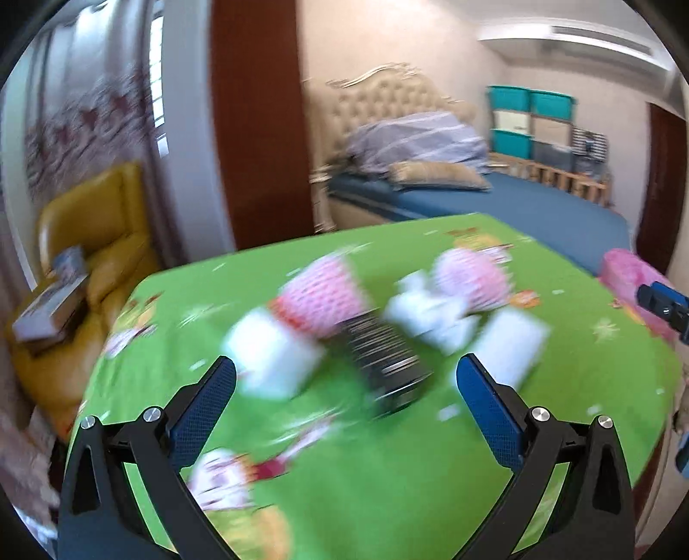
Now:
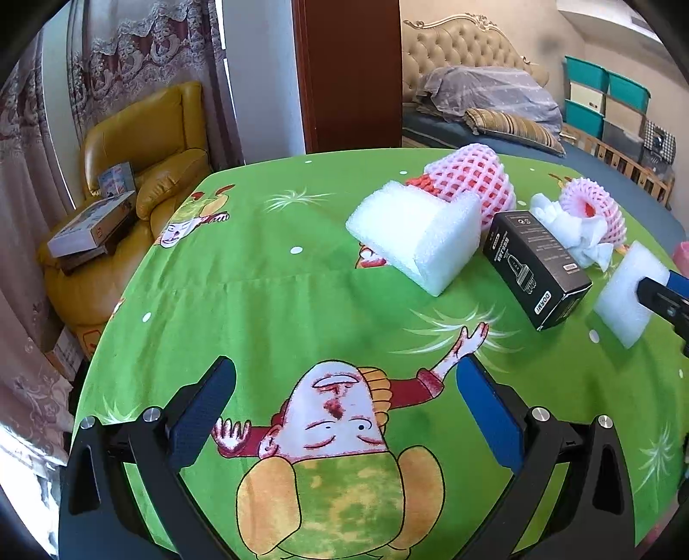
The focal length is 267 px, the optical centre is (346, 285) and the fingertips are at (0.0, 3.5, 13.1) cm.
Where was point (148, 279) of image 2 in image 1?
[101, 385]
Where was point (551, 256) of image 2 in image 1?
[375, 360]
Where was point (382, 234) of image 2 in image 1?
[244, 356]
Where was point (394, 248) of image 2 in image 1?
[250, 369]
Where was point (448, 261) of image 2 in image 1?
[290, 377]
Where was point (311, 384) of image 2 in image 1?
[203, 465]
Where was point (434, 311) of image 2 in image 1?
[287, 411]
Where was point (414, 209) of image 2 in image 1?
[263, 337]
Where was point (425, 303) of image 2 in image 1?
[281, 406]
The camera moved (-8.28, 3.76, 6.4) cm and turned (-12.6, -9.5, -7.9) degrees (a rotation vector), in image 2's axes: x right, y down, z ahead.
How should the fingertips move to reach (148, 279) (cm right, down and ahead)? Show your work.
Match in image 1: (101, 385)
Lens distortion: too large to triangulate
Estimated depth ≈ 21.3 cm
Right of the camera ≈ -19.9 cm
Down from the camera ≈ -0.5 cm
From the fingertips = (right, down, depth) − fingertips = (-19.9, -0.5, 21.3) − (0.0, 3.5, 13.1) = (-19.9, -4.0, 8.2) cm
If I closed now, would that point be between the fingertips? no
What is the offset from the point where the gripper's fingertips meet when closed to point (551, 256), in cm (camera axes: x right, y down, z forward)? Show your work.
Match in image 1: (375, 360)
Lens distortion: too large to triangulate
Estimated depth ≈ 13.9 cm
Right of the camera ≈ 13.8 cm
Down from the camera ≈ -1.9 cm
From the fingertips = (right, down, depth) − fingertips = (13.8, -1.9, 13.9) − (0.0, 3.5, 13.1) = (13.8, -5.4, 0.8) cm
If I closed now, would that point be between the fingertips? no
